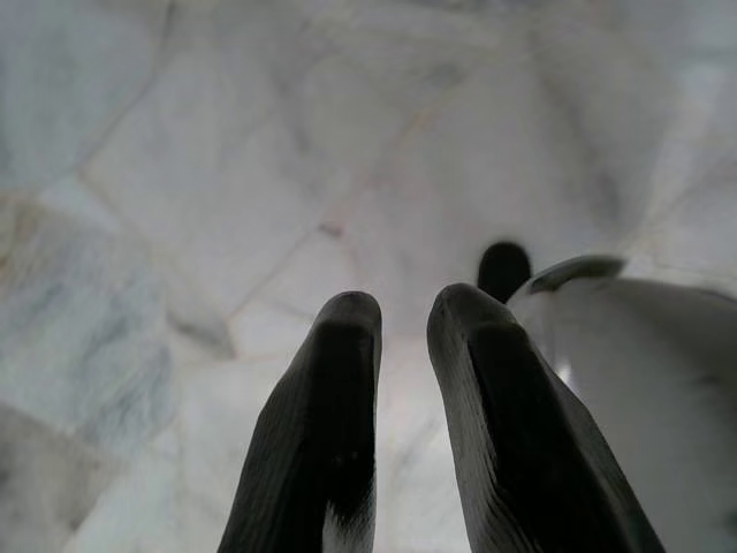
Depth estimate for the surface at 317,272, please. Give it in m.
I'd estimate 0.659m.
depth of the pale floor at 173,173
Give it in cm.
I'd say 67.4cm.
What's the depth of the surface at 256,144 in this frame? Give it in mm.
652mm.
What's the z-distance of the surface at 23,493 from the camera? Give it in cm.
Approximately 78.2cm.
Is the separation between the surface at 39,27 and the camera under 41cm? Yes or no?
no
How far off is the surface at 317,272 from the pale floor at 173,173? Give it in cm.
That's roughly 25.5cm.
